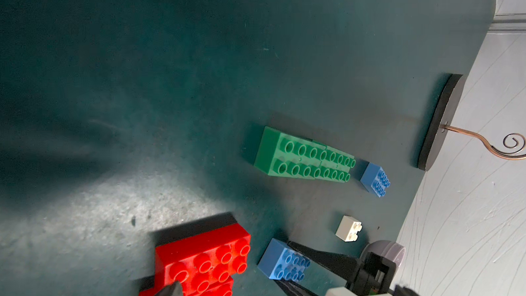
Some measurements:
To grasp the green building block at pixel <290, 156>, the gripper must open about 3.0 cm.
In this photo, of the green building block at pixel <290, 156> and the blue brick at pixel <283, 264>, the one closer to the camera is the green building block.
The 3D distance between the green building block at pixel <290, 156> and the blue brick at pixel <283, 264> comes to 11.3 cm.
